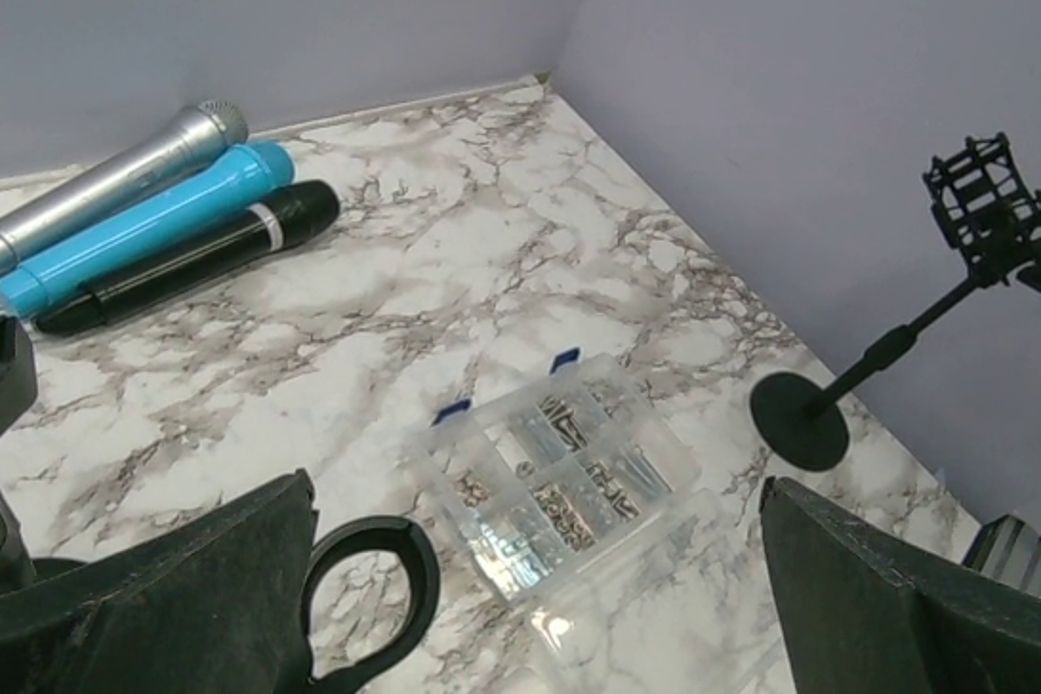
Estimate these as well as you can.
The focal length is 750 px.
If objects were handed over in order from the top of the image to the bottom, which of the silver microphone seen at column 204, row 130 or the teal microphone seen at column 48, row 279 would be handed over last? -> The teal microphone.
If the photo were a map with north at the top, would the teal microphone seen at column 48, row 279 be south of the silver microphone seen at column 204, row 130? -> Yes.
